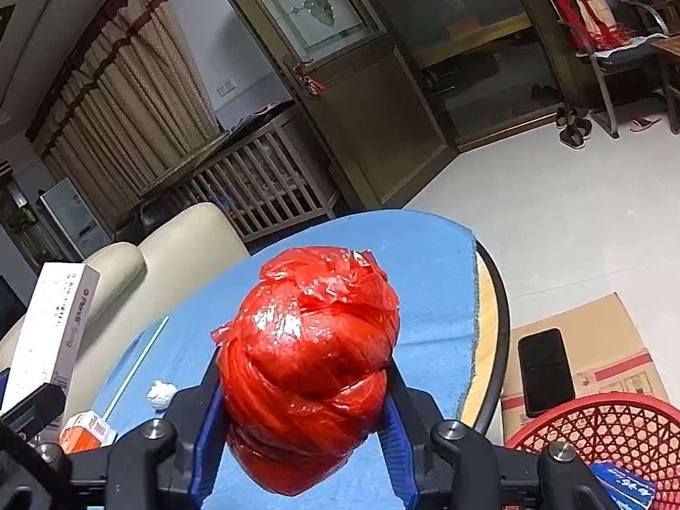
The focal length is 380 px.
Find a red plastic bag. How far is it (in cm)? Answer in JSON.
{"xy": [306, 365], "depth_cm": 8.7}
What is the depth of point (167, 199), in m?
2.970
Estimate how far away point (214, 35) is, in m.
2.643
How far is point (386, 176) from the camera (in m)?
2.261
